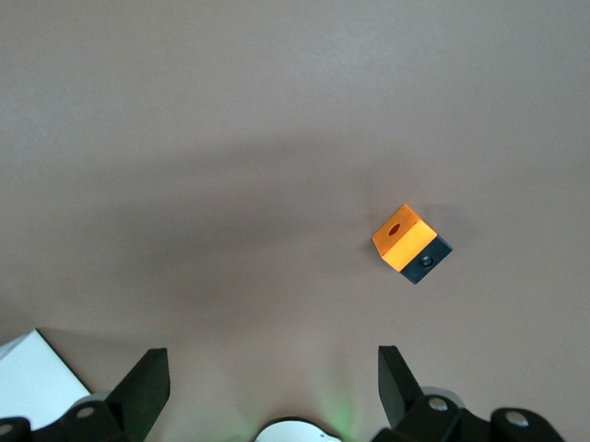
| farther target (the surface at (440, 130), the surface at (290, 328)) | the surface at (290, 328) |
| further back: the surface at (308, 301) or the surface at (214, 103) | the surface at (308, 301) |
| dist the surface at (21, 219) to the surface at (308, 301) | 46 cm |
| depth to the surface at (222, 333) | 61 cm |
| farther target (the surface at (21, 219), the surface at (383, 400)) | the surface at (21, 219) |
